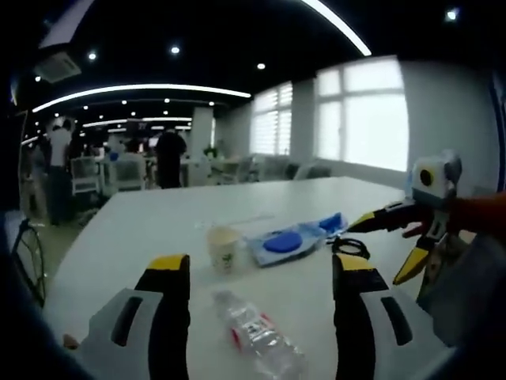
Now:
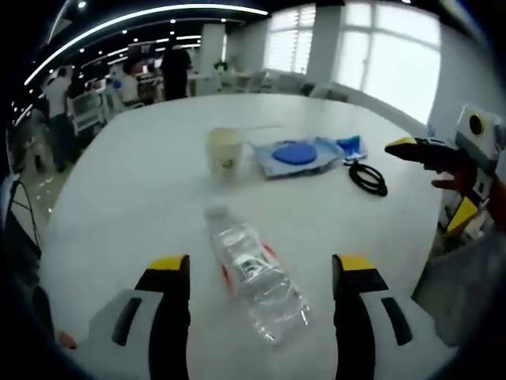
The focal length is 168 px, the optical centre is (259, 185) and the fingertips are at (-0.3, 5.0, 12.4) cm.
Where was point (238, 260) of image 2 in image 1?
[243, 326]
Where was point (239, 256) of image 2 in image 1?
[244, 323]
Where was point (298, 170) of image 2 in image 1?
[286, 257]
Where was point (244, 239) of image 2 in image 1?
[246, 312]
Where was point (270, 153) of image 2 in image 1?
[261, 244]
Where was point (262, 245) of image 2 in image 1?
[259, 315]
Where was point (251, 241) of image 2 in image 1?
[252, 312]
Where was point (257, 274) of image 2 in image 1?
[258, 334]
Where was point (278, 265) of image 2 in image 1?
[273, 327]
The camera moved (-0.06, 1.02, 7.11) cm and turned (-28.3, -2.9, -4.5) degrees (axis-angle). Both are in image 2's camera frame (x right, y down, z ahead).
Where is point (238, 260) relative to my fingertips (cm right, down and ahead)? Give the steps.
Match in image 1: (243, 326)
Lens distortion: too large to triangulate
Depth by eye ≈ 13.1 cm
Right of the camera ≈ -1.8 cm
Down from the camera ≈ 6.4 cm
From the fingertips = (right, down, depth) - fingertips = (-1.8, 6.4, 13.1) - (-0.3, 5.0, 12.4) = (-1.5, 1.4, 0.7) cm
Between the fingers? maybe
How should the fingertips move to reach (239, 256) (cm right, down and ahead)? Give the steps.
Match in image 1: (244, 323)
Lens distortion: too large to triangulate
Depth by eye ≈ 13.4 cm
Right of the camera ≈ -1.7 cm
Down from the camera ≈ 6.1 cm
From the fingertips = (right, down, depth) - fingertips = (-1.7, 6.1, 13.4) - (-0.3, 5.0, 12.4) = (-1.4, 1.1, 1.0) cm
Between the fingers? maybe
